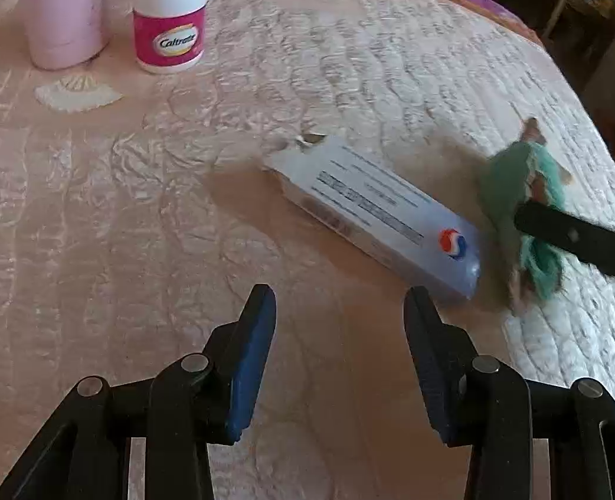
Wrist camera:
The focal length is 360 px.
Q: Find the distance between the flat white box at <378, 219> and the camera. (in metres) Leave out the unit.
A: 0.18
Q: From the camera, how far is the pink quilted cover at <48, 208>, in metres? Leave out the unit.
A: 0.15
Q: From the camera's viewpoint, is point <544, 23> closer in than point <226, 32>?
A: No.
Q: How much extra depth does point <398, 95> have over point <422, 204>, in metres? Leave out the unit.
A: 0.07
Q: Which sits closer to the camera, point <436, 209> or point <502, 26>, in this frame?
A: point <436, 209>
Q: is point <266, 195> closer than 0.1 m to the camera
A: No.
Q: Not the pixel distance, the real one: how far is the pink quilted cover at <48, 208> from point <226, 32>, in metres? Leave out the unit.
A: 0.19
